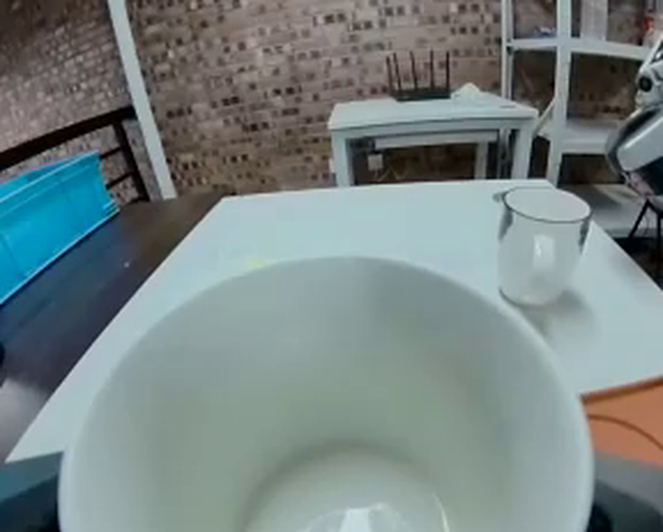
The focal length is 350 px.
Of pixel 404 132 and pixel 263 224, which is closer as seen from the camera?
pixel 263 224

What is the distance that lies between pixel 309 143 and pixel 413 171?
26.39 inches

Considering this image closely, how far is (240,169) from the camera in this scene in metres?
2.249

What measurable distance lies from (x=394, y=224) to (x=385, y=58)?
1.750 m

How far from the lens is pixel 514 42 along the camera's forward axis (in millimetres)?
1491

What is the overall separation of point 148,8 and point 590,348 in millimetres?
2573

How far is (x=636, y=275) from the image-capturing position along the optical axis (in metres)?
0.316

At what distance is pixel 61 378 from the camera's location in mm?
291

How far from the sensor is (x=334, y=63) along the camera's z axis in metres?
1.845

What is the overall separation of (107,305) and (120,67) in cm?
233.2

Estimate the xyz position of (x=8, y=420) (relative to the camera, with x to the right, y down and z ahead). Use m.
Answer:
(-0.316, 0.152, 0.245)

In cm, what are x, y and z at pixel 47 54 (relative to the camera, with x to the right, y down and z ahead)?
(-203.2, -156.1, 184.2)

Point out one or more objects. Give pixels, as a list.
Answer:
- empty cup (328,482)

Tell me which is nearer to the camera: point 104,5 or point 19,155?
point 19,155

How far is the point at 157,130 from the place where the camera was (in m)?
2.130

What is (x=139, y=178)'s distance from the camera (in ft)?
7.069

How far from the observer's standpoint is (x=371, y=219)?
495 millimetres

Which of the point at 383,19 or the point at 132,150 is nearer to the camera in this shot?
the point at 383,19
